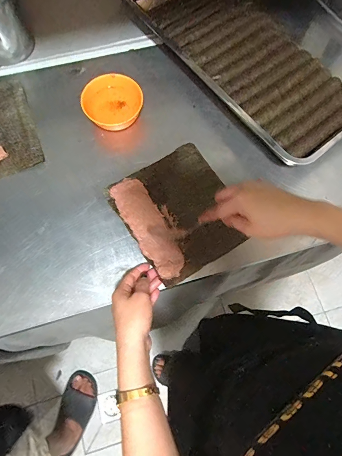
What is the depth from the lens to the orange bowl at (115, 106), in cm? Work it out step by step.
Edge pixels: (80, 101), (143, 101)
Real size across the line of sight ≈ 11.4 cm
Size in pixels = 143 − 80 = 63 px
Focal length ≈ 300 px
Depth = focal length × real size / size in pixels = 300 × 11.4 / 63 = 54.3 cm
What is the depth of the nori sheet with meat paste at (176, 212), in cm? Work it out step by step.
Edge pixels: (149, 165), (209, 263)
Real size across the line of sight ≈ 19.5 cm
Size in pixels = √((209 − 149)² + (263 − 165)²) = 115 px
Depth = focal length × real size / size in pixels = 300 × 19.5 / 115 = 50.9 cm
